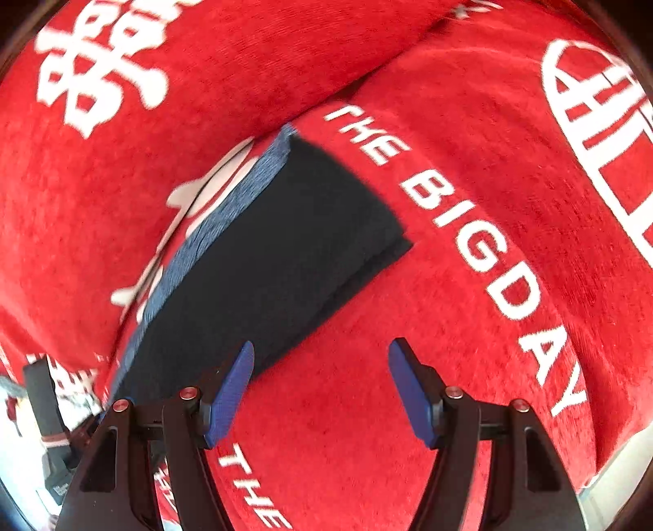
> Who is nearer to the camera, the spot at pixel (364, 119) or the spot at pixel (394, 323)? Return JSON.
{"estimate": "spot at pixel (394, 323)"}
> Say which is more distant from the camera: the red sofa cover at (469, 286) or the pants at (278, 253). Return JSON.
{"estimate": "pants"}
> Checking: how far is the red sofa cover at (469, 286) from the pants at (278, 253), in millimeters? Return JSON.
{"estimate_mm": 135}
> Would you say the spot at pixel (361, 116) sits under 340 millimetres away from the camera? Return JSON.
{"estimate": true}
